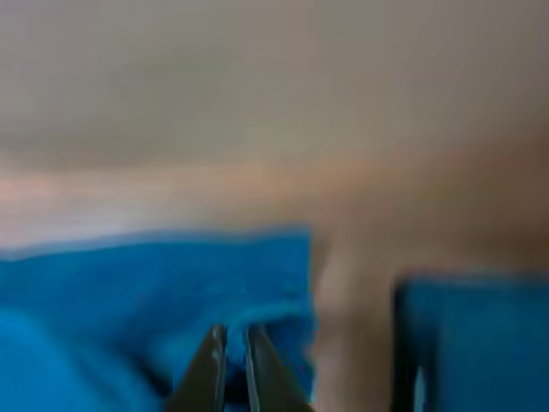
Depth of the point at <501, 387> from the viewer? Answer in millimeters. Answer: 258 millimeters.
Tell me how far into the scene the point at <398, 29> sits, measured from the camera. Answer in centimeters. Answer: 32.3 centimeters.
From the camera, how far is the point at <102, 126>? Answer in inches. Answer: 18.4 inches.
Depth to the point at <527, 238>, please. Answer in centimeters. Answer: 40.5 centimeters.
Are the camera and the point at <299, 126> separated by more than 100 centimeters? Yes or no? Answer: No.
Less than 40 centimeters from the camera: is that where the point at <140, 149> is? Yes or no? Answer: No.
